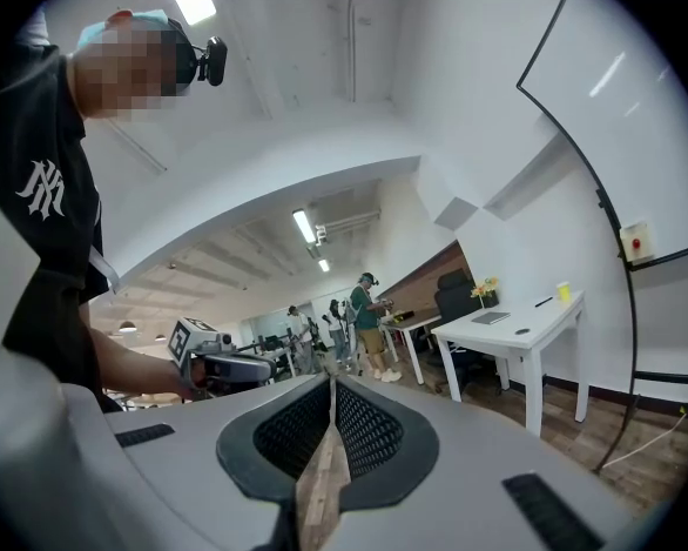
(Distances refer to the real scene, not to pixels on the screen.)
(1) What distance separates the spot at [490, 253] from the spot at [288, 291]? Round it.
Solution: 4.7 m
(2) Could you work out the distance between the spot at [203, 189] and the spot at [272, 298]? Round it.
Solution: 3.9 m
(3) depth check: the spot at [220, 341] beyond the spot at [218, 291]? Reply YES or NO.
Solution: NO
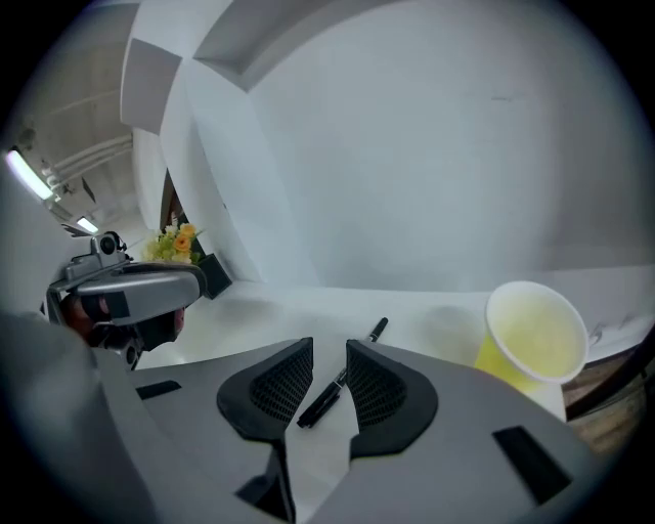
(4) What distance separates the spot at [289, 252] from the spot at [320, 357]? Round it.
Solution: 0.4 m
(5) Could you work out the distance between the spot at [324, 255] and the spot at [245, 193]? Round it.
Solution: 0.3 m
(6) depth check: the spot at [289, 252] beyond the spot at [320, 357]? Reply YES or NO.
Solution: YES
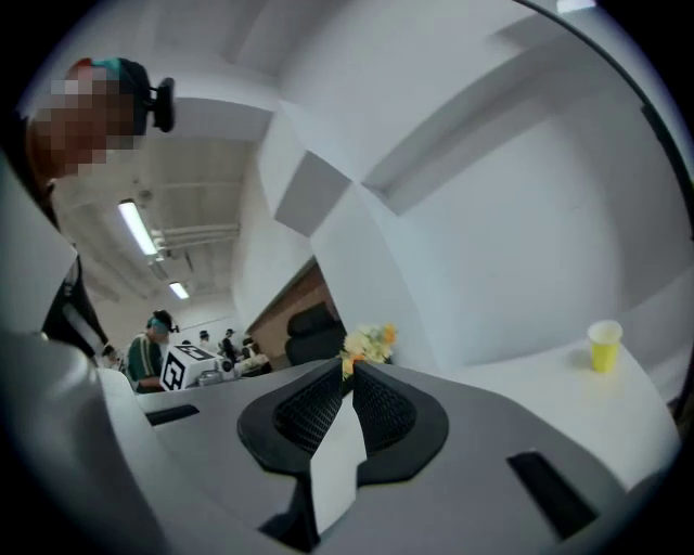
(7) What distance separates the spot at [285, 204] from the spot at [223, 191]? Round it.
Solution: 2.0 m
(8) Could you work out the distance between the spot at [474, 383] and the spot at [254, 328]? Round it.
Solution: 3.9 m
(9) depth check: the spot at [254, 328] beyond the spot at [285, 204]? Reply YES or NO.
Solution: YES
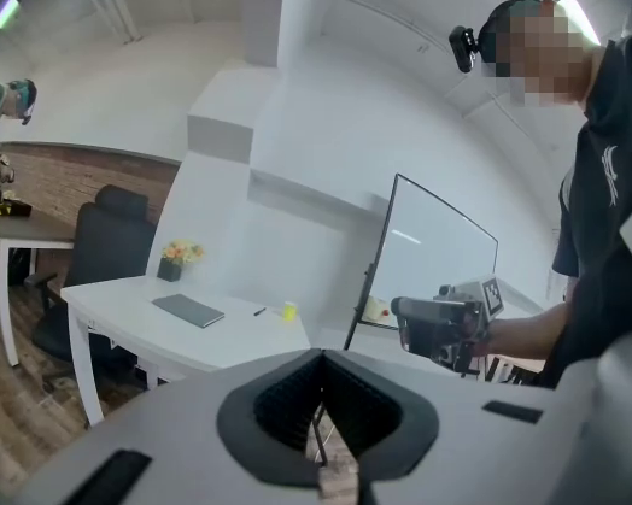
(10) What distance separates the spot at [287, 281] from the spot at [344, 105]? Round it.
Solution: 1.3 m
(11) Could you work out the distance between the spot at [246, 233] and the spot at [310, 332]? Round it.
Solution: 0.8 m
